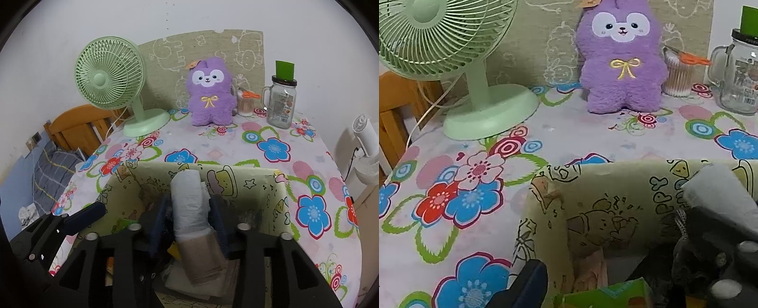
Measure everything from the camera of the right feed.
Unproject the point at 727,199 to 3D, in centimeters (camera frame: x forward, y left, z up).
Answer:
(11.3, -7.4, -2.0)

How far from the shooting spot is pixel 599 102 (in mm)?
420

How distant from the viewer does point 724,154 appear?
319mm

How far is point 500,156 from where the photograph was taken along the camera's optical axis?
36.9 cm

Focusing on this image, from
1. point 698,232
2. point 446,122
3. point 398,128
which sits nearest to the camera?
point 698,232

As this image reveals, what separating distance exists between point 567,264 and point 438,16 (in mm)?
297

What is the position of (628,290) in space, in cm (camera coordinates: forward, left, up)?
(12.1, -2.7, -6.6)

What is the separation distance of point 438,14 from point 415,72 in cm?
9.0

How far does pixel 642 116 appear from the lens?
1.354 feet

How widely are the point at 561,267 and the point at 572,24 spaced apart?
1.467 feet

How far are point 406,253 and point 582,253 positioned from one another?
0.198 metres

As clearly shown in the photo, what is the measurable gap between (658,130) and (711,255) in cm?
30.7

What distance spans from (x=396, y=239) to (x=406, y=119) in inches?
16.92

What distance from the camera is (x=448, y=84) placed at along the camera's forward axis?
1.834 ft

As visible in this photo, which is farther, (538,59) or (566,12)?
(538,59)

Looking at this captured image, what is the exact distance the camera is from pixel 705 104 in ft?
1.430

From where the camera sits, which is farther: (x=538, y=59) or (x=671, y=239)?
(x=538, y=59)

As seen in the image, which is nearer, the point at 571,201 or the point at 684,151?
the point at 571,201

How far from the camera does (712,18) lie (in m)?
0.446

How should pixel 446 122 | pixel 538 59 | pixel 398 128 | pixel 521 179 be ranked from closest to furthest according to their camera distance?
1. pixel 521 179
2. pixel 446 122
3. pixel 538 59
4. pixel 398 128

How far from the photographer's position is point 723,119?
39.3 cm

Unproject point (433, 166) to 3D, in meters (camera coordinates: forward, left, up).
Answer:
(0.371, 0.198, -0.011)

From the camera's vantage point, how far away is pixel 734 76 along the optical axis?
381 millimetres
